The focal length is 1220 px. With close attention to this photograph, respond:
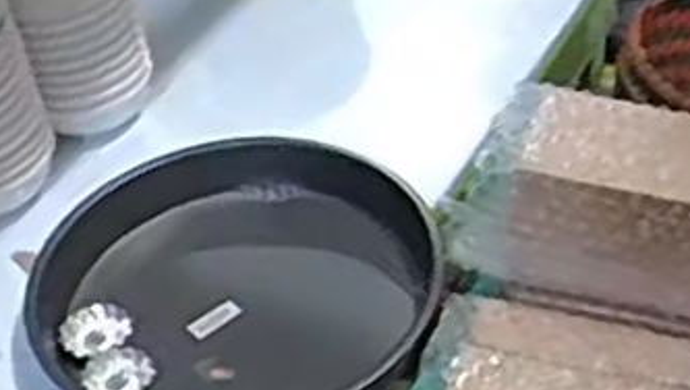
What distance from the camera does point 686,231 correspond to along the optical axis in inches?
24.85

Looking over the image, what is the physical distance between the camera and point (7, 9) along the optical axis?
0.703 meters

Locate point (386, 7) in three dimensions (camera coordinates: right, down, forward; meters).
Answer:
(0.032, -0.143, 0.942)

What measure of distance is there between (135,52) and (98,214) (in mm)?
125

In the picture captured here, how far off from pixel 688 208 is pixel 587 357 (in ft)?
0.328

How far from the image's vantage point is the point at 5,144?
72.5cm

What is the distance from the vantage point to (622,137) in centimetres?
66.3

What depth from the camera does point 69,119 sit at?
2.558 feet

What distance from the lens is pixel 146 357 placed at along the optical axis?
25.86 inches

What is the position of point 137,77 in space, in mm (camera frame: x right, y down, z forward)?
(-129, -73, 796)

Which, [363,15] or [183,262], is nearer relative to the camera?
[183,262]

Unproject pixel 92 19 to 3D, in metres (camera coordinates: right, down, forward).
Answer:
(-0.147, -0.103, 0.750)

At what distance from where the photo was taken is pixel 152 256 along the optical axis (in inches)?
28.13

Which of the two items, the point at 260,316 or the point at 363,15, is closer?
the point at 260,316

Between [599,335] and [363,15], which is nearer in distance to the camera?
[599,335]

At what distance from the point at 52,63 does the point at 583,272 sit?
0.333 metres

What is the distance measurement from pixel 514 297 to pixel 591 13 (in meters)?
0.340

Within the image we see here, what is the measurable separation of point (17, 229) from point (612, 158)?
35.4cm

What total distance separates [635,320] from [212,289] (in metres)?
0.241

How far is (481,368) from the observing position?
660mm

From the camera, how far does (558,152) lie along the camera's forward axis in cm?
65.8
